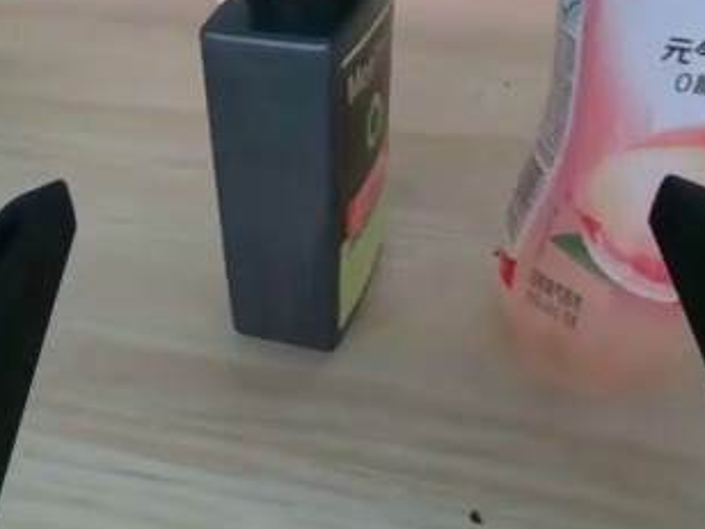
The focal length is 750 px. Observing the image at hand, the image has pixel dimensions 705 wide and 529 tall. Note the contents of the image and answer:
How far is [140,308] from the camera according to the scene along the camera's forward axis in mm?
249

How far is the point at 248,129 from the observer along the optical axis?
18.3 cm

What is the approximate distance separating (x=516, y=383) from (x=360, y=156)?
0.082 meters

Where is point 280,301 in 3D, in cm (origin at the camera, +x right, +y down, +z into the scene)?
(-2.1, 1.1, 22.3)

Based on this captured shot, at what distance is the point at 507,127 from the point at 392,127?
5.1 centimetres

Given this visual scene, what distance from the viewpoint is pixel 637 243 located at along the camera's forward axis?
0.618ft

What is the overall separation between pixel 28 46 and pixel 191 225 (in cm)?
20.1

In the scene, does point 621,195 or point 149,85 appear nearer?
point 621,195

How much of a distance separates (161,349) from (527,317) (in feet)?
0.368

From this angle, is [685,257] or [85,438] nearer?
[685,257]

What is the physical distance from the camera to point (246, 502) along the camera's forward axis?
19.6cm

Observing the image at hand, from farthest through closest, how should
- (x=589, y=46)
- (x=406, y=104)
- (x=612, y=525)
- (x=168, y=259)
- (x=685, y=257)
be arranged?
(x=406, y=104) > (x=168, y=259) > (x=612, y=525) > (x=589, y=46) > (x=685, y=257)

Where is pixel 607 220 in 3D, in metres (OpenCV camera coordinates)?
(0.063, -0.011, 0.188)

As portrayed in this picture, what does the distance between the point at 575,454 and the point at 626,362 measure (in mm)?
29

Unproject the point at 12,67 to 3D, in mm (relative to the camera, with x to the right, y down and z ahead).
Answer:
(-181, -105, 384)

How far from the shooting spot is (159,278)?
0.851 ft

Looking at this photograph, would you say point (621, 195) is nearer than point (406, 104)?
Yes

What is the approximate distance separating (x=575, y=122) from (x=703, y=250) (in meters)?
0.085

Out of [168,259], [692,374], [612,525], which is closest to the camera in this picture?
[612,525]

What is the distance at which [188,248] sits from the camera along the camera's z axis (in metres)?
0.273

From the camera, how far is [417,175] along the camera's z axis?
0.308 meters

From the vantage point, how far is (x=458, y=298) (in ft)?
0.828

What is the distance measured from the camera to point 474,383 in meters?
0.225
